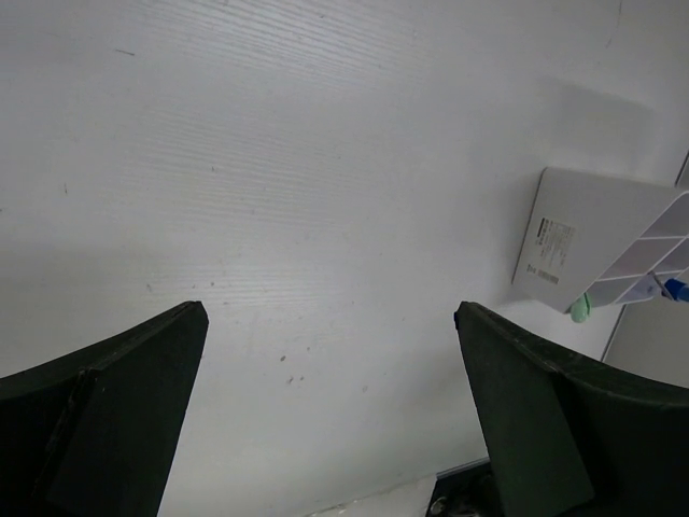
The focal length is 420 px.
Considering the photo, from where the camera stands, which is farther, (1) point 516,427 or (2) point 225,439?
(2) point 225,439

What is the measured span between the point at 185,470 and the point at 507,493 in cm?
33.5

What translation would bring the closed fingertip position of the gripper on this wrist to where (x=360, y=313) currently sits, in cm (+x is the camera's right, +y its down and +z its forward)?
(1.8, 3.0, 24.7)

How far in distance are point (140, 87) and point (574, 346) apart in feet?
2.106

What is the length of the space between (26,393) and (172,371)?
53mm

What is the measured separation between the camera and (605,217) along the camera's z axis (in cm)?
39.6

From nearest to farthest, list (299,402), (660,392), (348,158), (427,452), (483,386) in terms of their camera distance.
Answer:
1. (660,392)
2. (483,386)
3. (348,158)
4. (299,402)
5. (427,452)

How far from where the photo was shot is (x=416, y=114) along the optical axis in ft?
1.143

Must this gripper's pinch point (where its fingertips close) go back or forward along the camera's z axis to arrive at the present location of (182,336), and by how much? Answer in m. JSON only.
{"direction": "back", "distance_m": 0.021}

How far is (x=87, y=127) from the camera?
242mm

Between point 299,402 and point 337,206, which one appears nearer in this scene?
point 337,206

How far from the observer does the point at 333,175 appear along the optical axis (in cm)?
33.1

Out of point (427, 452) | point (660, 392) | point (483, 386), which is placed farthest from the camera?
point (427, 452)

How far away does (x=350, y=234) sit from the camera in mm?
359

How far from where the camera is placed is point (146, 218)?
27.6cm

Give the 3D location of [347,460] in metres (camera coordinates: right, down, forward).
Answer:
(-0.001, 0.216, 0.462)

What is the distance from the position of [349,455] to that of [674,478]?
445 mm

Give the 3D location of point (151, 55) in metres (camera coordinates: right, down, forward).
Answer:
(-0.115, -0.123, 0.245)

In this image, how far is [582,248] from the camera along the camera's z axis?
0.416m

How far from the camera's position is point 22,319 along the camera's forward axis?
0.261 meters

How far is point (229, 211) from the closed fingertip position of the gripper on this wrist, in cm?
17.9

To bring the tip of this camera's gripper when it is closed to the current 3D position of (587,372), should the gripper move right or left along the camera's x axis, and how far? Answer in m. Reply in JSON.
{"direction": "right", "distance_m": 0.053}

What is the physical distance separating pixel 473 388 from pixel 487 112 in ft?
1.049

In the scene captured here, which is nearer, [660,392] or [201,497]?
[660,392]

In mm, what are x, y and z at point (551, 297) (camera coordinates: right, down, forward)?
(220, 36, 452)

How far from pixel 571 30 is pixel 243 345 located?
42.1 centimetres

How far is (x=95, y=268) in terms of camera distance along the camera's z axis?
0.888ft
